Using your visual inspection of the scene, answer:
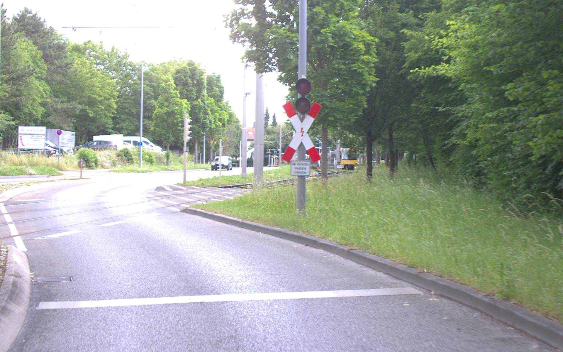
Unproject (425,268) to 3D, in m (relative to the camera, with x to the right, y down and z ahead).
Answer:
(1.73, 1.12, 11.87)

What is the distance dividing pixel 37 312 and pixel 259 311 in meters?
2.15

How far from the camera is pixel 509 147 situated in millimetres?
23301

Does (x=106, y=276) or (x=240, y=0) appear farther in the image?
(x=240, y=0)

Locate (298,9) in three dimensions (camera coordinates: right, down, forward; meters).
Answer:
(0.53, -4.43, 27.52)

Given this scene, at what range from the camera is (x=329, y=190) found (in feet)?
89.5

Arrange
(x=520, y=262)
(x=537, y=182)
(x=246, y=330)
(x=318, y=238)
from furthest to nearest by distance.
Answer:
(x=537, y=182) > (x=318, y=238) > (x=520, y=262) > (x=246, y=330)

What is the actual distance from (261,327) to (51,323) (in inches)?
77.6

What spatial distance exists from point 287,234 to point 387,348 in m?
10.7

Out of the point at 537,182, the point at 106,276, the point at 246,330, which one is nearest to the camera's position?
the point at 246,330

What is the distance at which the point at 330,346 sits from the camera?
26.4ft

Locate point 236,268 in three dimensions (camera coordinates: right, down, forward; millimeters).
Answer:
(-583, 1286, 13516)

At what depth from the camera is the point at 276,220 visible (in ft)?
66.6

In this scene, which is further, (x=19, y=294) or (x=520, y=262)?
(x=520, y=262)

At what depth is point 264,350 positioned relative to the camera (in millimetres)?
7798

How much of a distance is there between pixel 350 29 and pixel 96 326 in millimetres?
19550

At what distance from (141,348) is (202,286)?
3673mm

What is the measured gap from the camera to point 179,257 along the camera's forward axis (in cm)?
1485

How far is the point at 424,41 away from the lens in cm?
3395

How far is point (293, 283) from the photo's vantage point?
465 inches

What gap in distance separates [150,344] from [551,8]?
11.5 metres

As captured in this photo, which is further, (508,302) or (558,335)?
(508,302)

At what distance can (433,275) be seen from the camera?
11.5 metres
